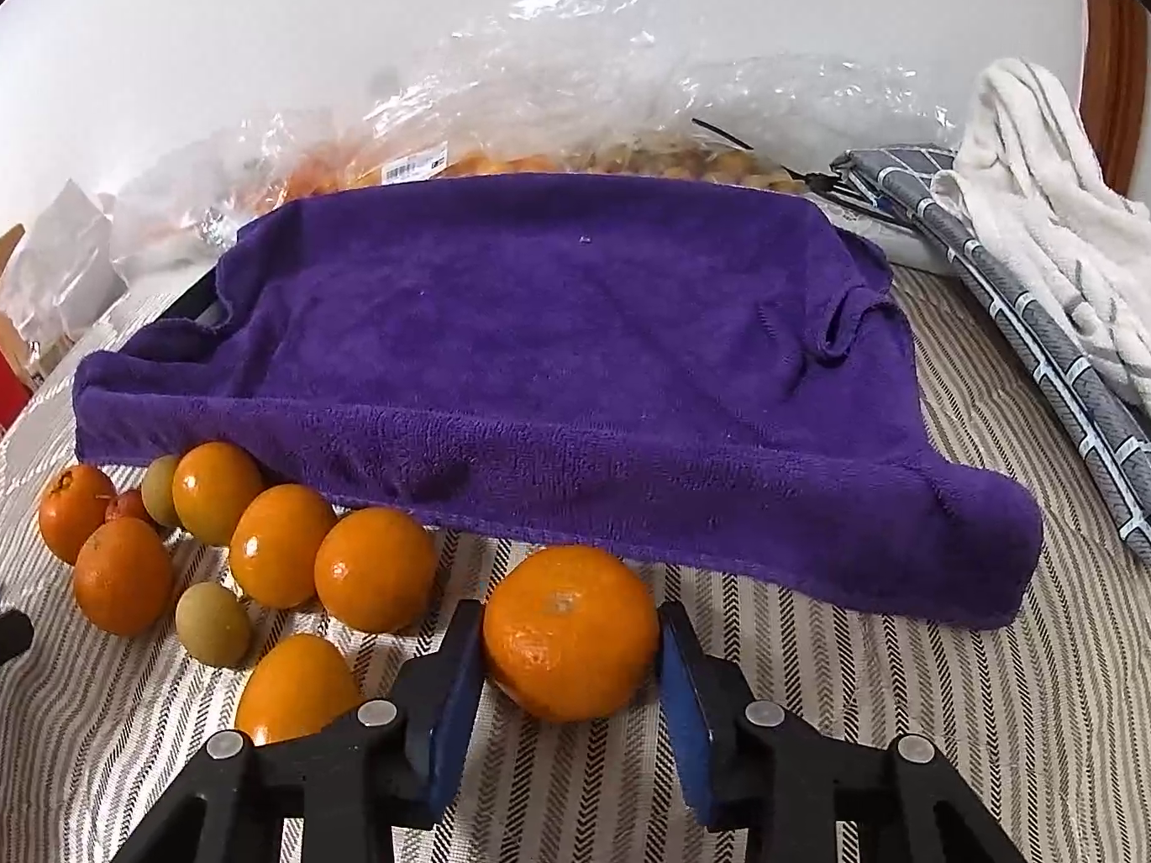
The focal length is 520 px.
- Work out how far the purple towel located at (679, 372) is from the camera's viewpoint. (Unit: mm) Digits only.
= 180
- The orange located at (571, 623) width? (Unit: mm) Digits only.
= 37
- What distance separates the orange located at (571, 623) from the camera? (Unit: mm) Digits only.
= 101
